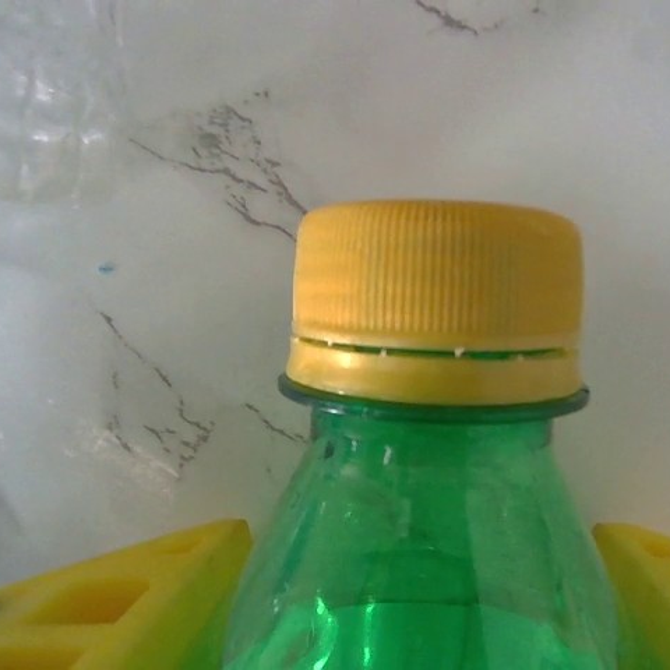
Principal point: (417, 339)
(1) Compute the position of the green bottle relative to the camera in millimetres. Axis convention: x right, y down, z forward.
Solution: (1, 25, 67)
